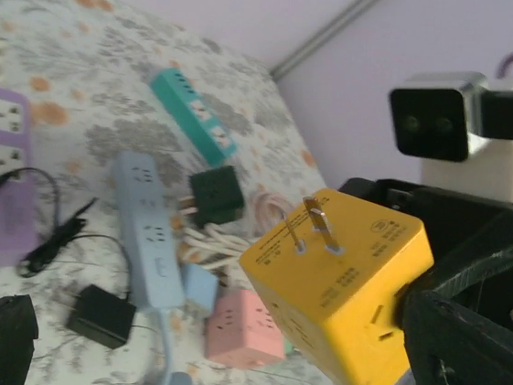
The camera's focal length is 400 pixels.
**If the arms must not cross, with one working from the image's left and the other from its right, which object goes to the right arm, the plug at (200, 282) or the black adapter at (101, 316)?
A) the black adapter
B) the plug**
B)

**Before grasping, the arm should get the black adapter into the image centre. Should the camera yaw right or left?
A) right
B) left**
B)

